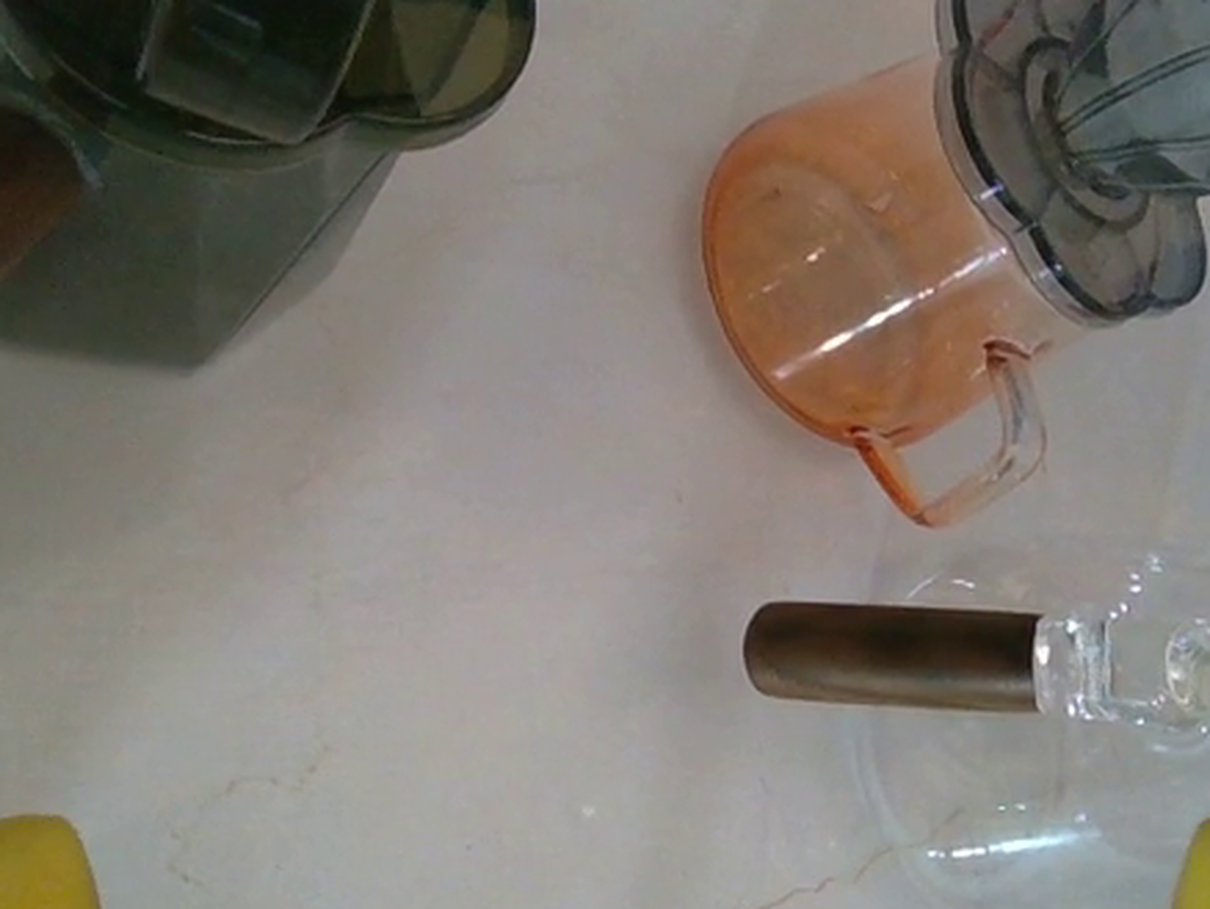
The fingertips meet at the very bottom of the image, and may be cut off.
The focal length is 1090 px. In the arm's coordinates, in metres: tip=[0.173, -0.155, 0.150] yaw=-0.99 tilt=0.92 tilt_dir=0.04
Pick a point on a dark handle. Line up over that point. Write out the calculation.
Dark handle: at (810, 650)
Spot straight below the gripper: (225, 838)
Offset right in the image ≈ 0.107 m
Offset up in the image ≈ 0.037 m
Image right, in the arm's axes = (cos(yaw), sin(yaw)) = (cos(-0.99), sin(-0.99)) = (0.549, -0.836)
Image up, in the arm's axes = (-sin(yaw), cos(yaw)) = (0.836, 0.549)
Move = offset right * image right + offset up * image up = 0.107 * (0.549, -0.836) + 0.037 * (0.836, 0.549) = (0.090, -0.069) m
New position = tip + move = (0.173, -0.155) + (0.090, -0.069) = (0.263, -0.224) m
Distance to move = sqrt(0.090^2 + (-0.069)^2) = 0.113 m
Lined up already (within 0.02 m)? 0.113 >= 0.02, so no
